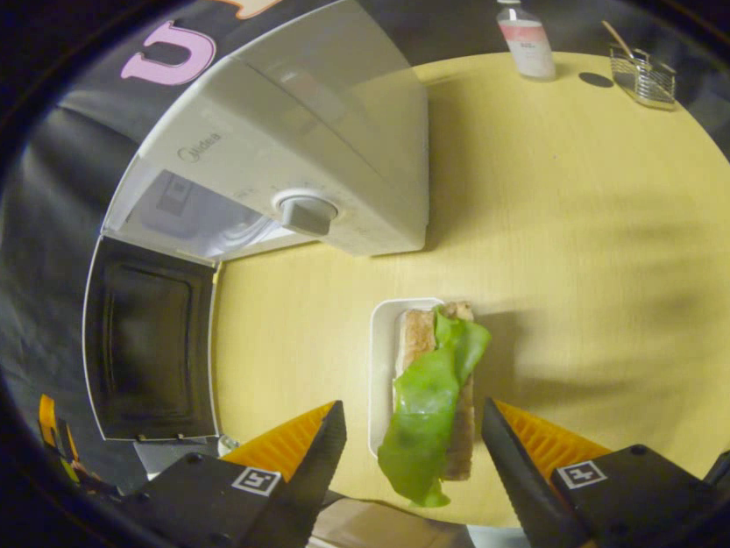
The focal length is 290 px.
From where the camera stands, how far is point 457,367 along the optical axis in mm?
125

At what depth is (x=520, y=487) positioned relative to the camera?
6.3cm

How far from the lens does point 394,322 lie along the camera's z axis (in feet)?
0.822

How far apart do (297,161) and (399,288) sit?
0.185 m

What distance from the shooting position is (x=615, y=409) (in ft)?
0.447

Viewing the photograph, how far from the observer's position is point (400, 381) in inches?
5.12

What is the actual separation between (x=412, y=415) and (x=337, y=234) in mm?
171

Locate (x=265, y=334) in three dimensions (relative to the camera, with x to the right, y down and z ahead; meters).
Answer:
(-0.147, 0.095, 0.382)

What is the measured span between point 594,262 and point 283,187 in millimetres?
252

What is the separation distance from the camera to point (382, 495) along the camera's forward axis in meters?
0.224

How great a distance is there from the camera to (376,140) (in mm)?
184

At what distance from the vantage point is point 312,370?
1.043 feet

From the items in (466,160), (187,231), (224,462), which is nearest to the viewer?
(224,462)

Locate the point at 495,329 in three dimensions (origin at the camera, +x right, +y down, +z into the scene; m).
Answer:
(0.112, 0.054, 0.220)

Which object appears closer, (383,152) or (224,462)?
(224,462)

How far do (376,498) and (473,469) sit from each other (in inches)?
5.25

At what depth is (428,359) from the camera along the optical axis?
0.125m

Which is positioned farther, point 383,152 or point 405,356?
point 383,152

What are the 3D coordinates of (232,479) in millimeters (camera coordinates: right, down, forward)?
(-48, 73, 60)

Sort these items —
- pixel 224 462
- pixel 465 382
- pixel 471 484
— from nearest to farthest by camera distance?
pixel 224 462 < pixel 465 382 < pixel 471 484

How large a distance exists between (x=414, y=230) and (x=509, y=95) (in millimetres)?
276

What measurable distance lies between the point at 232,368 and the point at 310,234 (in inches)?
14.28

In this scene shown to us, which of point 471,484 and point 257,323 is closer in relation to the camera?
point 471,484
